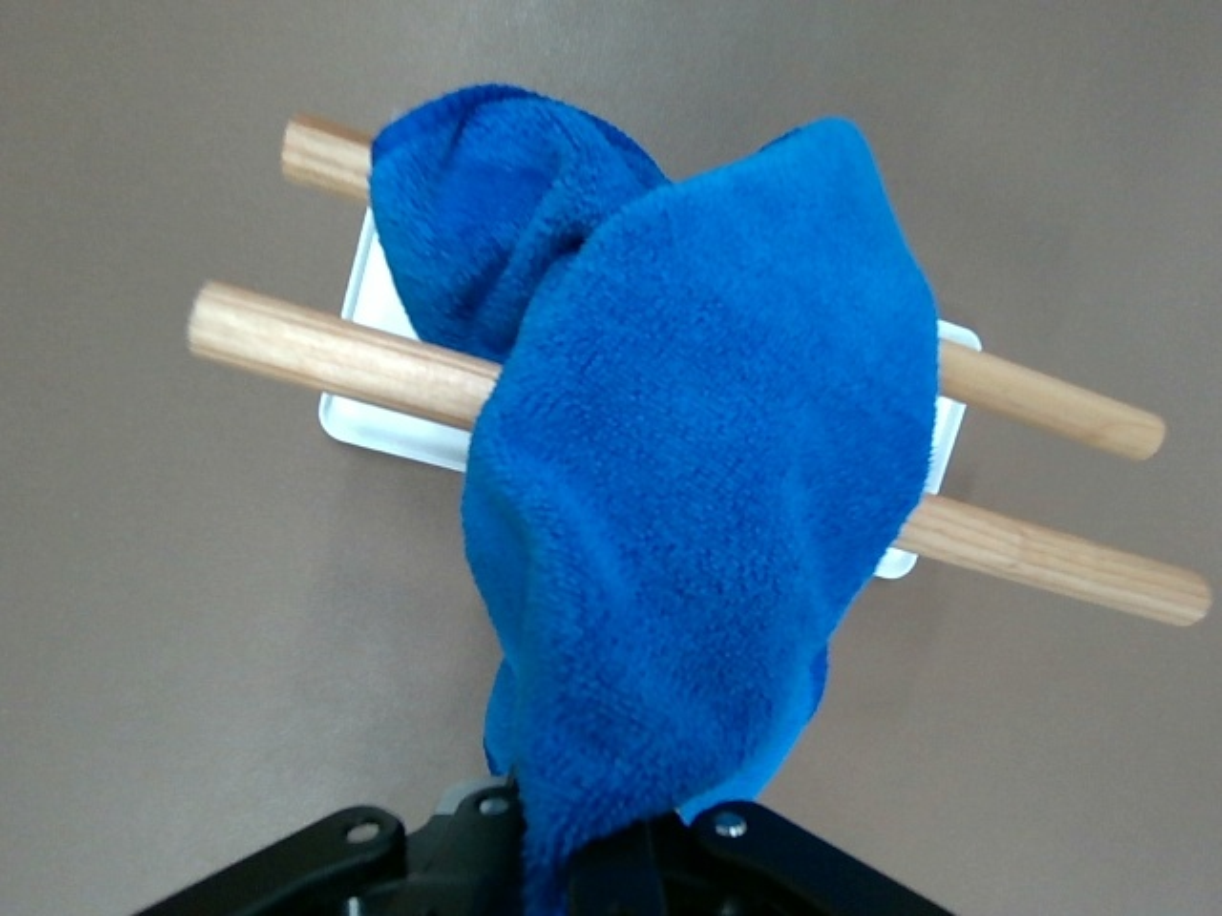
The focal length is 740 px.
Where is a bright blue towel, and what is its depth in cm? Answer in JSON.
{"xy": [697, 468], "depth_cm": 12.8}
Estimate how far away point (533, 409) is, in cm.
12.7
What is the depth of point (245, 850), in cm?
28.7
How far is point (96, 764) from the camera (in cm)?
27.4
